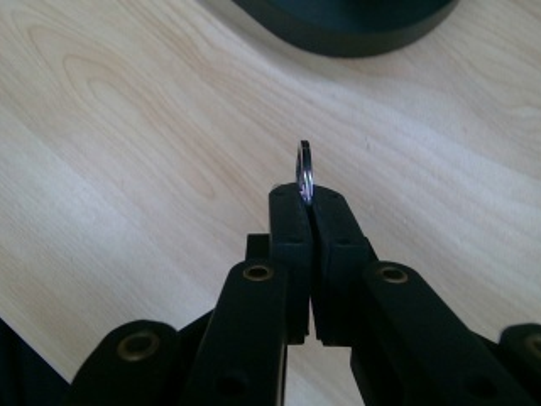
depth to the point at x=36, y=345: 21 cm
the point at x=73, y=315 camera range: 21 cm
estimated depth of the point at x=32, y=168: 22 cm
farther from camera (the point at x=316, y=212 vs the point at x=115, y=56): the point at x=115, y=56
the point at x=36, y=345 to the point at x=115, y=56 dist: 17 cm
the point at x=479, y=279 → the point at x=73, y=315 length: 23 cm
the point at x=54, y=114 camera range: 22 cm
